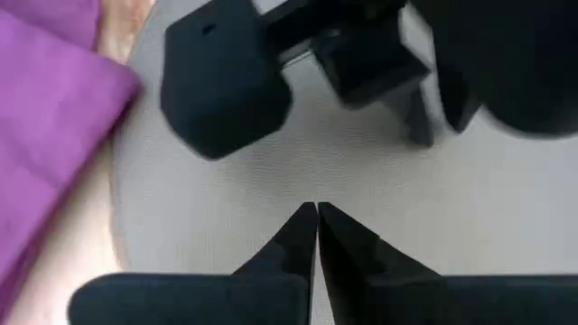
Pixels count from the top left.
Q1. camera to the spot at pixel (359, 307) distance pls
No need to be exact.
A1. 6 cm

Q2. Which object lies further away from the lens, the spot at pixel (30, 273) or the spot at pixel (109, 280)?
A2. the spot at pixel (30, 273)

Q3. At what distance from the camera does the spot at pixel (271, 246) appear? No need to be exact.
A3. 7 cm

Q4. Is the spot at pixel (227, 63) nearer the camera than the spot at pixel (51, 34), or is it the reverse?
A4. the spot at pixel (227, 63)

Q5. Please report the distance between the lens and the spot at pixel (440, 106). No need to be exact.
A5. 17 cm

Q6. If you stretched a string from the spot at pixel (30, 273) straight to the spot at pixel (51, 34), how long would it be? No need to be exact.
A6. 14 cm

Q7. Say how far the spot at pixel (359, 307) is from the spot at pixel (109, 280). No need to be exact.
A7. 5 cm

